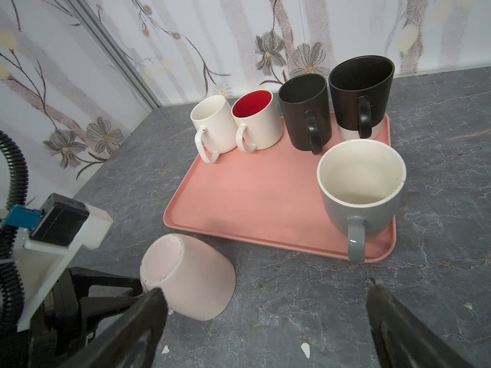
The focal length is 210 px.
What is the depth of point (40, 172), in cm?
55.4
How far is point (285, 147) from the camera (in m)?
0.414
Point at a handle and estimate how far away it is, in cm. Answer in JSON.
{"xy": [202, 130], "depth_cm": 40.7}
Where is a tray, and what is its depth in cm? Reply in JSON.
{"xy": [250, 197], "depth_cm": 36.8}
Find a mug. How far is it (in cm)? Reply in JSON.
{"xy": [362, 171], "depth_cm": 25.0}
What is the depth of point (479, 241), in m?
0.230
